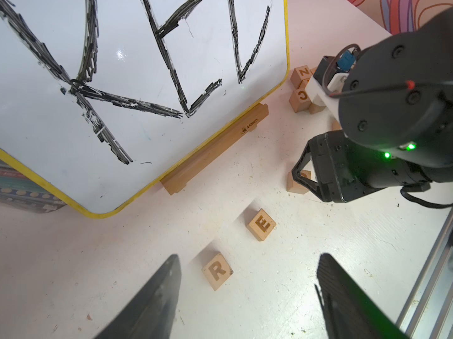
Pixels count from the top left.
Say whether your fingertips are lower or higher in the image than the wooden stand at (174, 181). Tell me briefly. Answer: The fingertips are lower in the image.
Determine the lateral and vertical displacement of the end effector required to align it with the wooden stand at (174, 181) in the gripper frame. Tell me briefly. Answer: The gripper should go 3.9 in left and 2.9 in down.
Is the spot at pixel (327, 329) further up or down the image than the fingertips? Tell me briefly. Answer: The spot at pixel (327, 329) is further down in the image.
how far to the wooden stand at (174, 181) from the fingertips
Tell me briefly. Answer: Something like 8.1 in.
